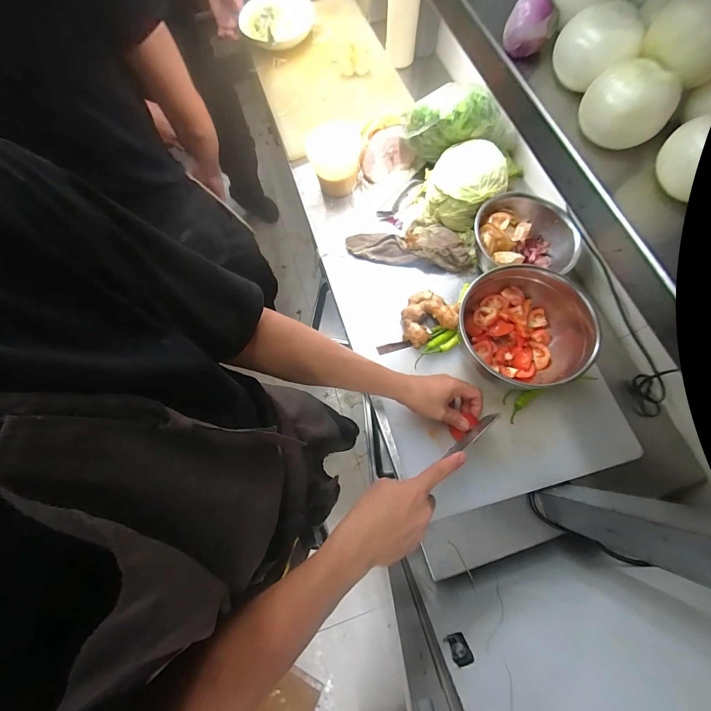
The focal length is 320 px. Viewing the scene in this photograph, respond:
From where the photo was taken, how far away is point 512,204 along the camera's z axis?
64.6cm

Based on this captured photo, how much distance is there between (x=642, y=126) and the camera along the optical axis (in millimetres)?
250

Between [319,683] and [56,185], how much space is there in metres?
1.709

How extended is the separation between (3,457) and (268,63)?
117.9 centimetres

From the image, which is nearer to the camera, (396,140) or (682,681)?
(682,681)

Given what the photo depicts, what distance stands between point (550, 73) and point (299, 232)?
1687 millimetres

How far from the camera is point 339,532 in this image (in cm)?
36.4

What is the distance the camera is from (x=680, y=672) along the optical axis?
0.300 metres

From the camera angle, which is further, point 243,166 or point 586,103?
point 243,166

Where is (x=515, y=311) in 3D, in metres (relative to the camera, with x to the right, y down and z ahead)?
(0.291, -0.080, 0.576)

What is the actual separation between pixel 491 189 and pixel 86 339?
677 mm

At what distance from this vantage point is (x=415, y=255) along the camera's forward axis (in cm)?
68.3

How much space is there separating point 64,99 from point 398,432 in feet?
2.623

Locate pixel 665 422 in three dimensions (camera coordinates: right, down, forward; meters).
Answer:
(0.563, 0.121, 0.577)

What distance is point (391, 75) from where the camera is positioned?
0.893 m

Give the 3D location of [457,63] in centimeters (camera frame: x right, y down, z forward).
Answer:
(29.0, -83.1, 90.5)

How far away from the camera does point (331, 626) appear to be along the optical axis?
1.280m

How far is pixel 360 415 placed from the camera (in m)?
1.535

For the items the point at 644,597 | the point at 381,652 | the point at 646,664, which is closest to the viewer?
the point at 646,664

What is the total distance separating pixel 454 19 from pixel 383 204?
38.0 cm

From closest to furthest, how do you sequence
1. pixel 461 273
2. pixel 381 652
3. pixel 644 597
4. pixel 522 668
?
pixel 522 668, pixel 644 597, pixel 461 273, pixel 381 652

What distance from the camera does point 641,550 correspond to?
33.8cm

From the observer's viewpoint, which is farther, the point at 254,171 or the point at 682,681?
the point at 254,171
